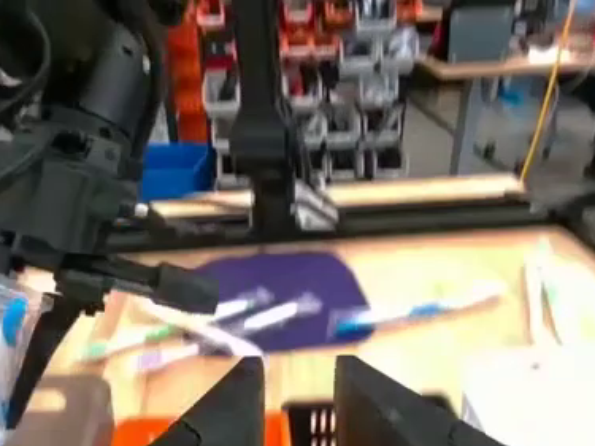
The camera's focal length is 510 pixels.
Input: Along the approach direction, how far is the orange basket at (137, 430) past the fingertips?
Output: Approximately 0.188 metres.
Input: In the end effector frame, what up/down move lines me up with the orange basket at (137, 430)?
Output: Down: 0.152 metres.
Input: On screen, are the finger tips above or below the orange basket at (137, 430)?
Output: Above.
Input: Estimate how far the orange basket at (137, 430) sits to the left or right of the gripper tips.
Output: Left: 0.083 metres.
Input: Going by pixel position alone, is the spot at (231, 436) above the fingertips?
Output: No.
